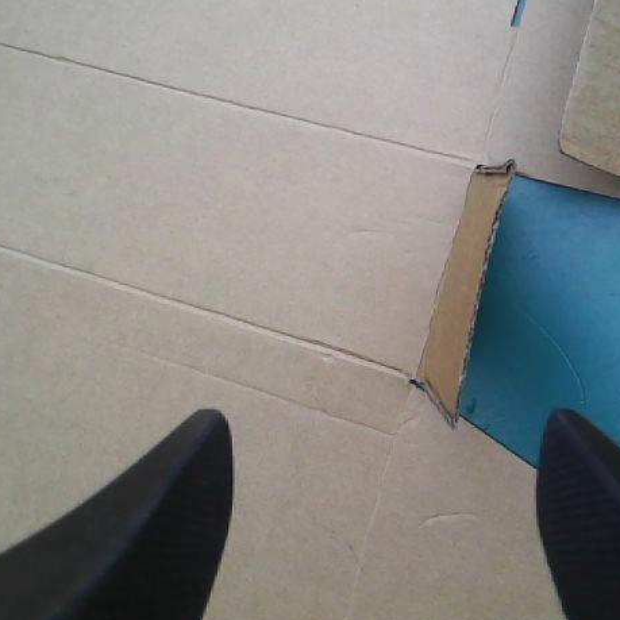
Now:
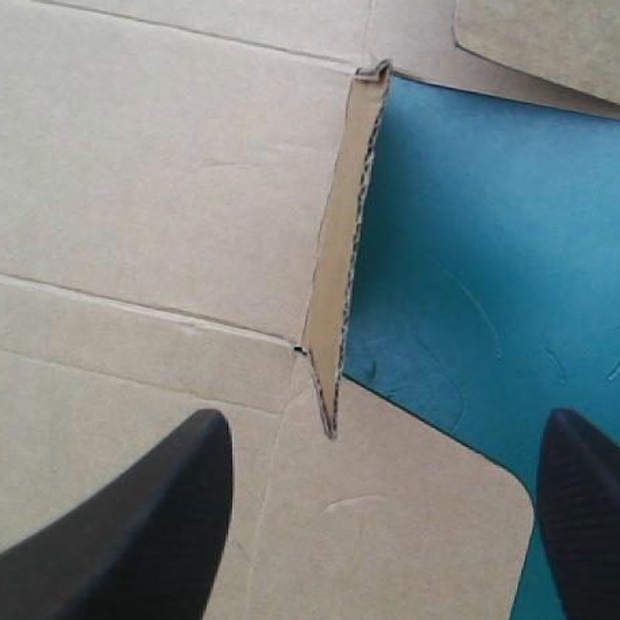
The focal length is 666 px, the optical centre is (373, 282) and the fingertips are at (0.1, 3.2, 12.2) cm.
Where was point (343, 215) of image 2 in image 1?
[466, 268]
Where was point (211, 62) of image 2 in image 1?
[365, 156]
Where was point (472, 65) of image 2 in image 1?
[568, 166]
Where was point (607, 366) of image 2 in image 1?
out of view
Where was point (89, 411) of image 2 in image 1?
[242, 420]
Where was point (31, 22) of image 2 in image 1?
[237, 121]
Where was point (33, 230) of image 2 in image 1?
[217, 272]
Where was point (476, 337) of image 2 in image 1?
[562, 384]
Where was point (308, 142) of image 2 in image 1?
[434, 218]
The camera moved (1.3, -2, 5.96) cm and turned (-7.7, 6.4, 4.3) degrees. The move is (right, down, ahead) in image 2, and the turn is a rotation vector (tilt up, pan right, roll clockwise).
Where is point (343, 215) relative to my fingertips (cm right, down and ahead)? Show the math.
In image 1: (466, 268)
Lens distortion: small
Corrected for the turn = (466, 268) rotated by (7.7, -6.4, -4.3) degrees = (387, 174)
Parallax in x = 387 - 343 = 44 px
Pixels from centre = 387 - 373 = 14 px
Depth = (focal length * move right - pixels from centre * move ahead) / parallax = (666 * 1.3 - 14 * 5.96) / 44 = (865.8 - 83.44) / 44 = 782.36 / 44 = 17.8 cm
Right of the camera = (x - centre x) * depth / focal length = (343 - 373) * 17.8 / 666 = -0.8 cm
Down from the camera = (y - centre y) * depth / focal length = (215 - 282) * 17.8 / 666 = -1.8 cm
Offset = (right, down, depth) - fingertips = (-0.8, -1.8, 17.8) - (0.1, 3.2, 12.2) = (-0.9, -5.0, 5.6) cm
Would the fingertips close on that exact spot? no
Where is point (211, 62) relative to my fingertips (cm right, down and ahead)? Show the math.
In image 1: (365, 156)
Lens distortion: small
Corrected for the turn = (365, 156) rotated by (7.7, -6.4, -4.3) degrees = (275, 63)
Parallax in x = 275 - 211 = 64 px
Pixels from centre = 275 - 373 = -98 px
Depth = (focal length * move right - pixels from centre * move ahead) / parallax = (666 * 1.3 - (-98) * 5.96) / 64 = (865.8 - (-584.08)) / 64 = 1449.88 / 64 = 22.7 cm
Right of the camera = (x - centre x) * depth / focal length = (211 - 373) * 22.7 / 666 = -5.5 cm
Down from the camera = (y - centre y) * depth / focal length = (62 - 282) * 22.7 / 666 = -7.5 cm
Offset = (right, down, depth) - fingertips = (-5.5, -7.5, 22.7) - (0.1, 3.2, 12.2) = (-5.6, -10.7, 10.5) cm
Would the fingertips close on that exact spot? no
